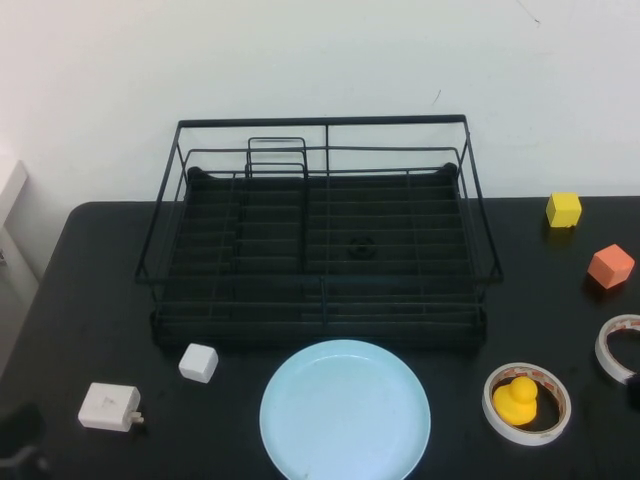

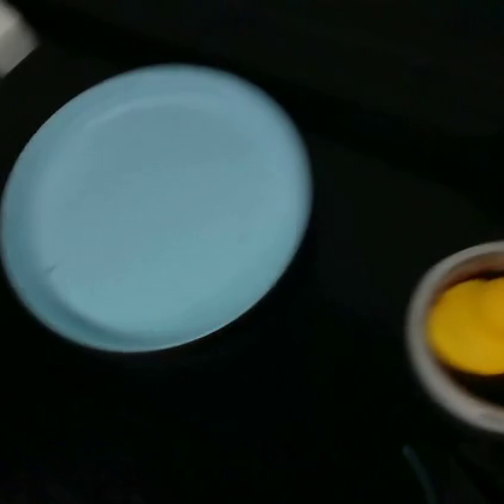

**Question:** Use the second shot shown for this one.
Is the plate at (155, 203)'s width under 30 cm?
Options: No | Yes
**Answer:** Yes

